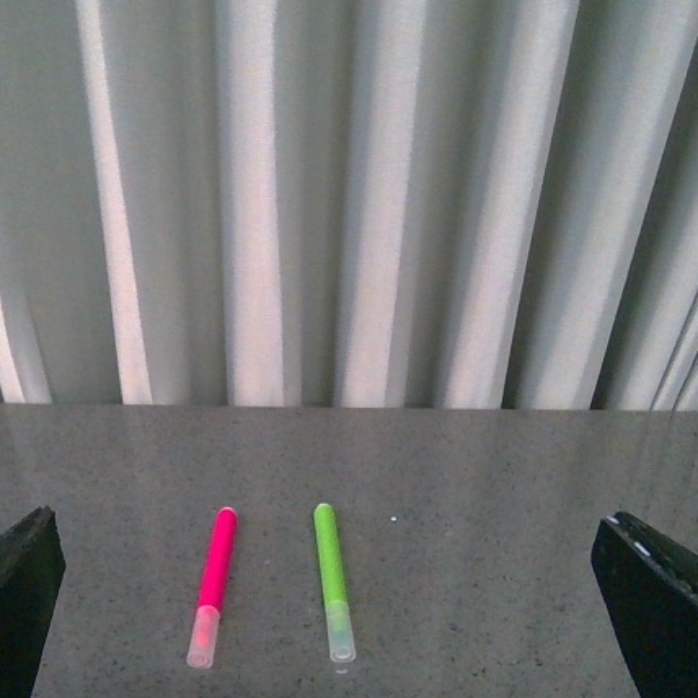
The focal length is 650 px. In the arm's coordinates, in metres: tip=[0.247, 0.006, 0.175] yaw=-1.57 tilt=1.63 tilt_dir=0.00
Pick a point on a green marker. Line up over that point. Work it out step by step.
Green marker: at (333, 581)
Where the gripper would land: below the image
Gap right in the image: about 0.032 m
Gap up in the image: about 0.251 m
Image right, in the arm's axes = (cos(yaw), sin(yaw)) = (cos(-1.57), sin(-1.57)) = (0.001, -1.000)
Image up, in the arm's axes = (-sin(yaw), cos(yaw)) = (1.000, 0.001)
Move = gap right * image right + gap up * image up = 0.032 * (0.001, -1.000) + 0.251 * (1.000, 0.001) = (0.251, -0.032) m
New position = tip + move = (0.247, 0.006) + (0.251, -0.032) = (0.498, -0.026) m
Length of the move = sqrt(0.251^2 + (-0.032)^2) = 0.253 m
Lined up before moving (within 0.02 m)? 0.253 >= 0.02, so no
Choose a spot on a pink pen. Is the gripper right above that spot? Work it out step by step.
Pink pen: at (214, 581)
Where the gripper would land: below the image
Gap right in the image: about -0.048 m
Gap up in the image: about 0.251 m
Image right, in the arm's axes = (cos(yaw), sin(yaw)) = (cos(-1.57), sin(-1.57)) = (0.001, -1.000)
Image up, in the arm's axes = (-sin(yaw), cos(yaw)) = (1.000, 0.001)
Move = gap right * image right + gap up * image up = -0.048 * (0.001, -1.000) + 0.251 * (1.000, 0.001) = (0.251, 0.048) m
New position = tip + move = (0.247, 0.006) + (0.251, 0.048) = (0.498, 0.054) m
Length of the move = sqrt(0.251^2 + 0.048^2) = 0.256 m
Lined up (within 0.02 m)? 0.256 >= 0.02, so no
